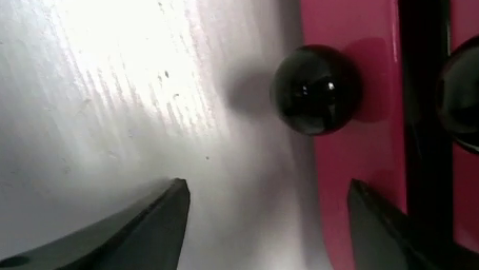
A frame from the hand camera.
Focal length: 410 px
**fingers to the round black knob at x=316, y=89 how far
(in cm) Digits only.**
4.3

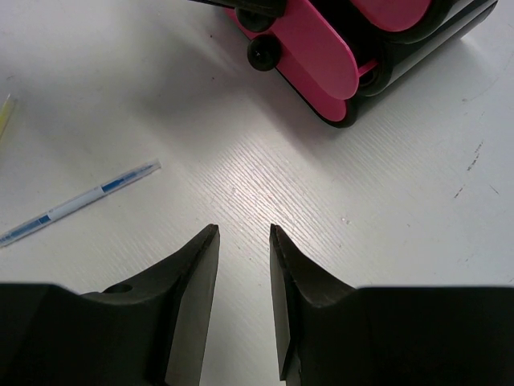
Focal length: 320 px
**fingers to the thin blue stick pen how far
(in cm) Digits only.**
17.0

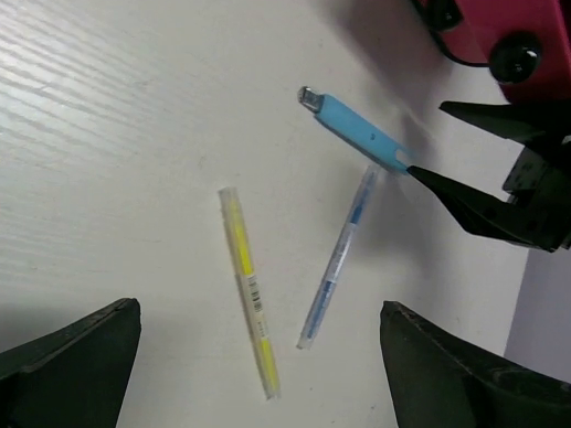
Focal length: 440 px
**fingers to the yellow pen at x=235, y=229 how far
(in cm) Digits only.**
11.3

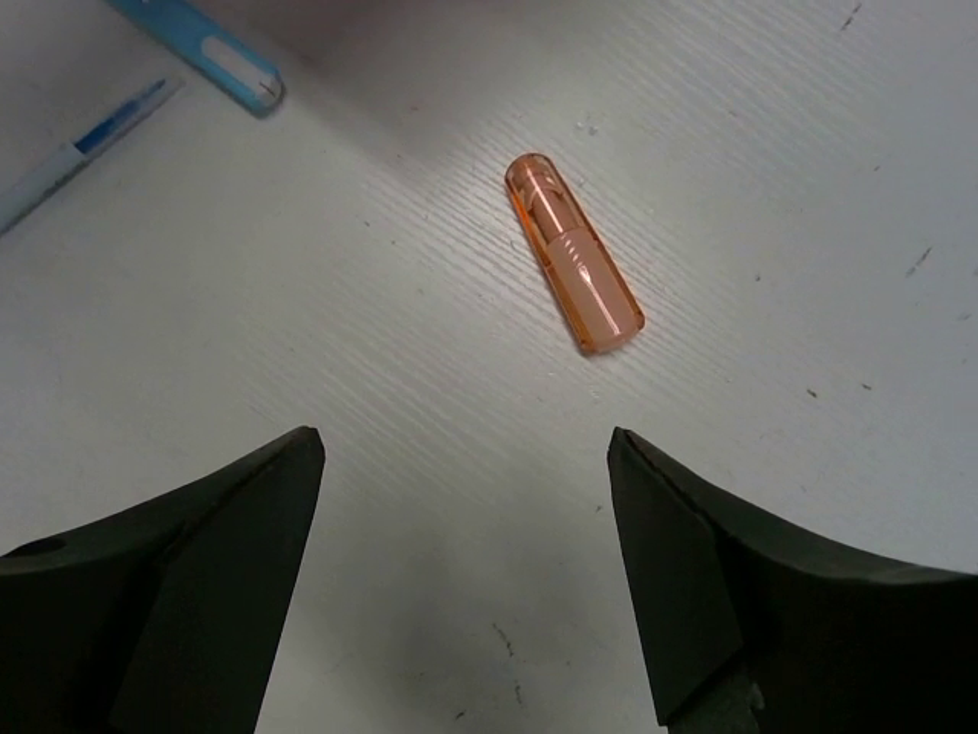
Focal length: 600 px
**fingers to the stubby orange marker at x=602, y=312 how far
(in cm) Digits only.**
10.4

